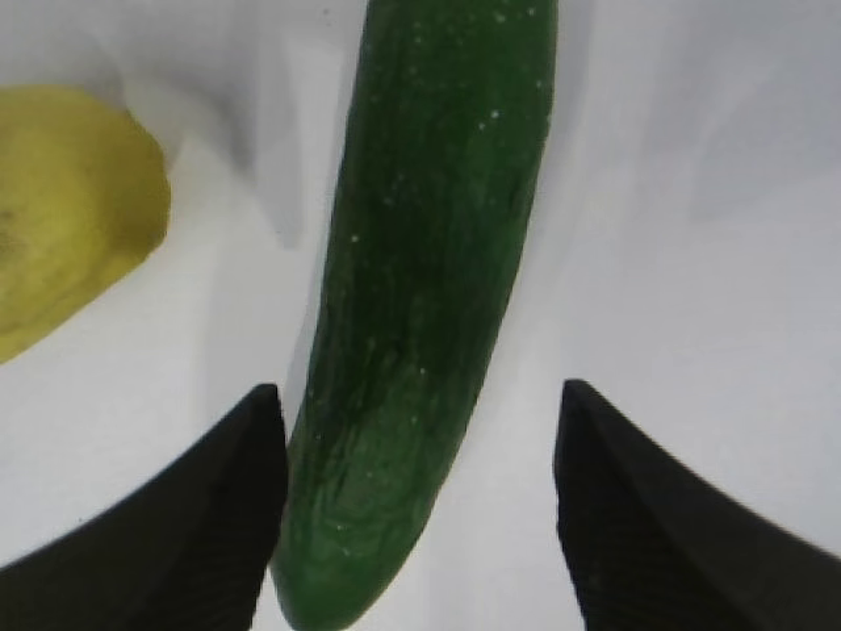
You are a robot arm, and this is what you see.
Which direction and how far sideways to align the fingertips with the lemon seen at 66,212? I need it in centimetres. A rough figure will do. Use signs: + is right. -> -6
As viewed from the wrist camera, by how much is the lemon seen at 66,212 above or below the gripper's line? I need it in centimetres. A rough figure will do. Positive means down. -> -4
